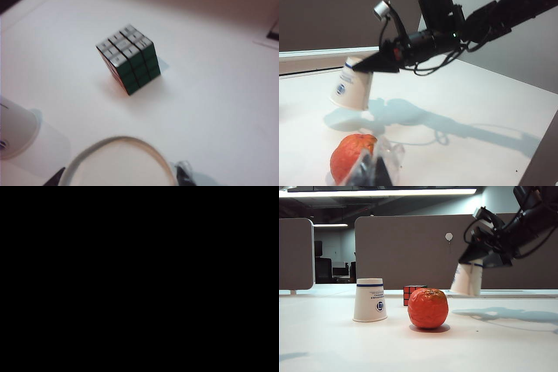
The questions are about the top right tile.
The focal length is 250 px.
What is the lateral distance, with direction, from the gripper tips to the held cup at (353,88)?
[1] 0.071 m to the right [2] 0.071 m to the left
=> [2]
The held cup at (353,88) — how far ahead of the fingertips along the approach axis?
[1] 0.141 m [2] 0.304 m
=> [2]
